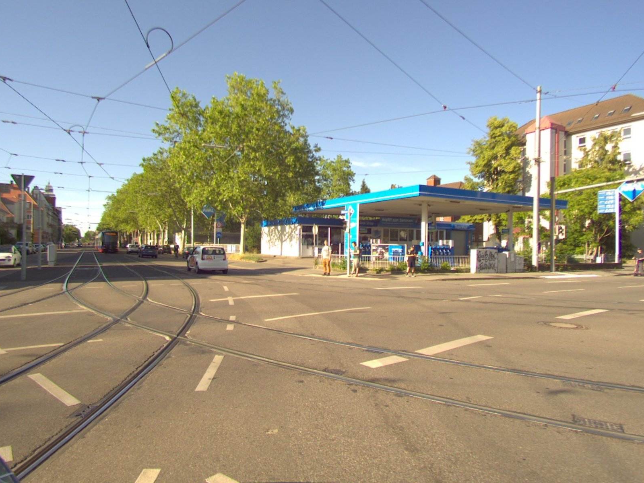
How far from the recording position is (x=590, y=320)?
8.23m

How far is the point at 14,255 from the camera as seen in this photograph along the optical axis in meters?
25.6

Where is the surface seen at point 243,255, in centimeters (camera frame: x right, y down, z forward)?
(-767, 133, 3866)

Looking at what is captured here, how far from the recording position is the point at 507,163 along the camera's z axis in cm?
5774

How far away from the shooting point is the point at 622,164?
48.3 meters

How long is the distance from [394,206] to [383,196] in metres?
5.34

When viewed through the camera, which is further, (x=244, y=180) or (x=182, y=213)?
(x=182, y=213)

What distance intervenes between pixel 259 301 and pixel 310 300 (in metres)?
1.29

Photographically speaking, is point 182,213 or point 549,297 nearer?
point 549,297

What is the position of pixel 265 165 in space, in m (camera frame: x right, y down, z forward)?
(-4.68, -6.11, 32.88)

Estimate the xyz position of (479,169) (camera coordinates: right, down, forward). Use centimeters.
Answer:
(2232, -995, 5905)

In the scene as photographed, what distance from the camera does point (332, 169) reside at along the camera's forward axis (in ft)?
252

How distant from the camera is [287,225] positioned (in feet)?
137

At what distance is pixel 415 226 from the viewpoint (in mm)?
47282

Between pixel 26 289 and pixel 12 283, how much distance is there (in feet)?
8.00

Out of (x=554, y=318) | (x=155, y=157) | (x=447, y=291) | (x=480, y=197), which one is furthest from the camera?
(x=155, y=157)

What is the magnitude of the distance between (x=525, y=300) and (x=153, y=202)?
49.5 m

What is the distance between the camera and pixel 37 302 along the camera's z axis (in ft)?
30.0

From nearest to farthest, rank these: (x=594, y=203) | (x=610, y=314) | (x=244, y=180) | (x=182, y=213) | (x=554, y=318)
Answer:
(x=554, y=318), (x=610, y=314), (x=244, y=180), (x=594, y=203), (x=182, y=213)

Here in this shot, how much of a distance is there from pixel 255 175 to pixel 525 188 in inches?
1793

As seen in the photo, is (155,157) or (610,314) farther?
(155,157)

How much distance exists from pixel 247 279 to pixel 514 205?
2418 centimetres

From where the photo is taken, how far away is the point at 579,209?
41491 mm
